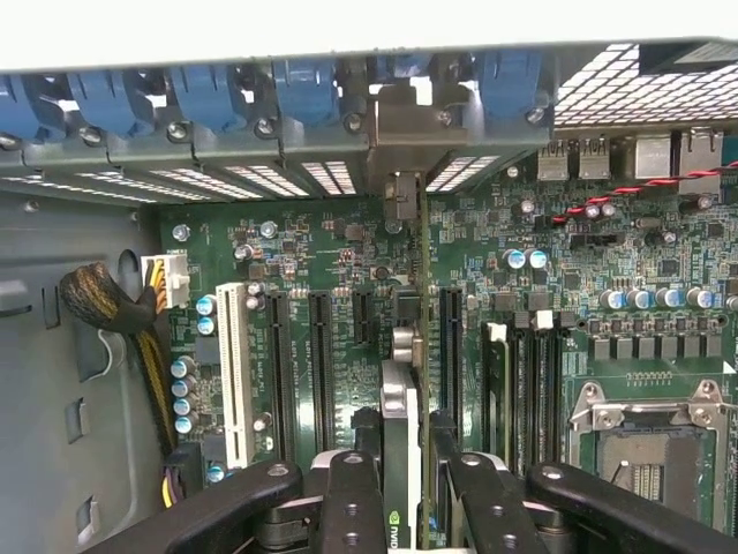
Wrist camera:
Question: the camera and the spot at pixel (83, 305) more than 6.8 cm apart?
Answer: yep

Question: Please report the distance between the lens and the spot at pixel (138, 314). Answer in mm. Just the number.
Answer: 163

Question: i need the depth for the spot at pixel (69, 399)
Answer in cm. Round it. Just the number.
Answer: 16

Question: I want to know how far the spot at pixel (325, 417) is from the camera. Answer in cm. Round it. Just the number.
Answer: 22

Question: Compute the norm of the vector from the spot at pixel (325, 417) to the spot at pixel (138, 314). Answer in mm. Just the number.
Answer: 101

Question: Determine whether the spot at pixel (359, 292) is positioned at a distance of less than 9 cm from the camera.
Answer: nope

